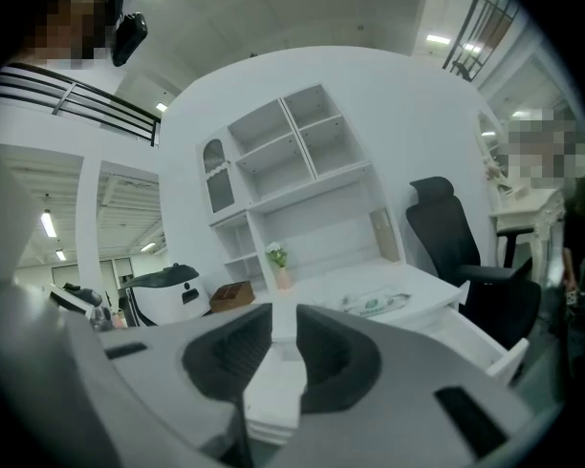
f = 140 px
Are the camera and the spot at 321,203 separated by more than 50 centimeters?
Yes.
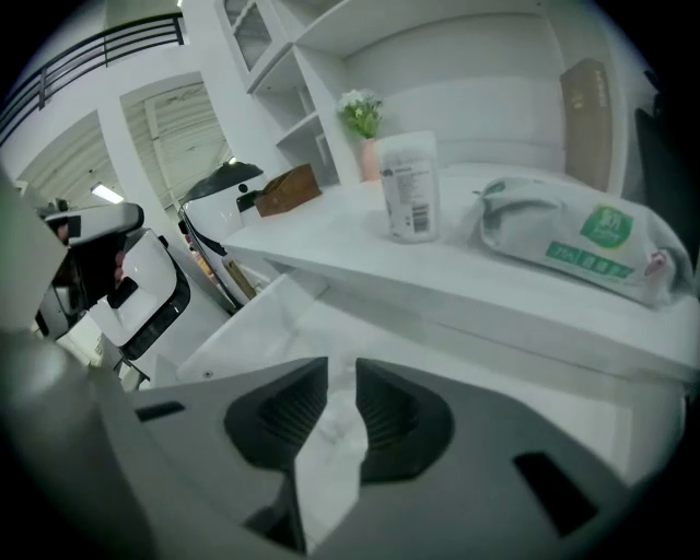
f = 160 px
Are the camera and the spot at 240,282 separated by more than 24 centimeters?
Yes.
